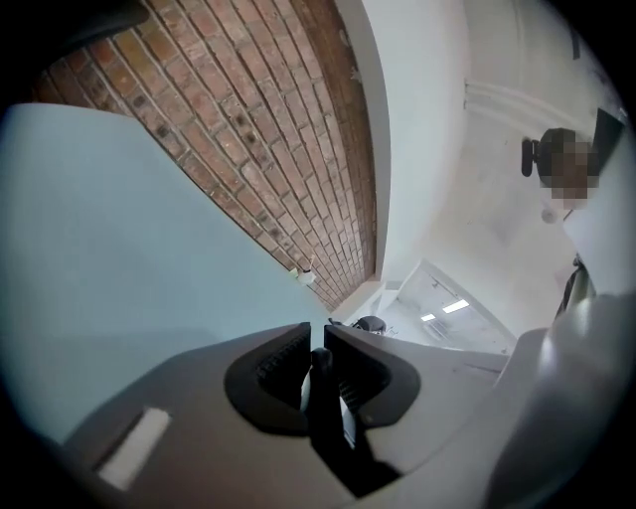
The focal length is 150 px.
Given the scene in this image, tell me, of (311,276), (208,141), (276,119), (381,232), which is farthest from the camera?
(381,232)

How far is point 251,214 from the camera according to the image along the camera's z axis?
503 mm

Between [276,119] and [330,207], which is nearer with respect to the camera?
[276,119]

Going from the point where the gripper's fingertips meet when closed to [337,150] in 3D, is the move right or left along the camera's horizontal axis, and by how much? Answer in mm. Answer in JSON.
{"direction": "right", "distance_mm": 73}

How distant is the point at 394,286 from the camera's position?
1.923 m

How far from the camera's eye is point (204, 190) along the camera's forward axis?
360 mm

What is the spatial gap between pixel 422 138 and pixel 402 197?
0.362m

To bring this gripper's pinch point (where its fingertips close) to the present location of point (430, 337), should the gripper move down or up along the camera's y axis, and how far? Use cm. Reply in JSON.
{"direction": "down", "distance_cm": 283.2}

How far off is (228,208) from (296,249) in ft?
1.275

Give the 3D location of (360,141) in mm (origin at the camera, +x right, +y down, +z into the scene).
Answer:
(193, -505, 579)

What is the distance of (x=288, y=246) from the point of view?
2.321 ft

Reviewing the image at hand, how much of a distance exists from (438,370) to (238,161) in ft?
1.774

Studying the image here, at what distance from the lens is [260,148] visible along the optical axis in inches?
15.34

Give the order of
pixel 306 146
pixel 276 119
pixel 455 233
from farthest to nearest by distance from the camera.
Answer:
pixel 455 233 > pixel 306 146 > pixel 276 119

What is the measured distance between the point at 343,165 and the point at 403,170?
343mm

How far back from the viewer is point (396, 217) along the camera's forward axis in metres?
0.927

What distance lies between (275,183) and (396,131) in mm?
534

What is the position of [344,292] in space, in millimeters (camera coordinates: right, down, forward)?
(299, 453, 1644)

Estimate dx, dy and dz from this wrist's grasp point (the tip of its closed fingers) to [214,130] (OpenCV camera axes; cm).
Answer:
(-28.1, -37.5, 17.3)

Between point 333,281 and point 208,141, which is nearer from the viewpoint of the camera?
point 208,141

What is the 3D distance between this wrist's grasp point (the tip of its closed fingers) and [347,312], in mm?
1878

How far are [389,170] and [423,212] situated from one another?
920 millimetres

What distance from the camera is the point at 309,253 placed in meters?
0.841

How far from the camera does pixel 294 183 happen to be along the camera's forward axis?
21.06 inches

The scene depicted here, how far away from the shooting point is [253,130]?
1.129 feet

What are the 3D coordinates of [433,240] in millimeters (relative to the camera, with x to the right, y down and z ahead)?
(1688, -182, 1869)

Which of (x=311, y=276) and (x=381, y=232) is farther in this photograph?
(x=381, y=232)
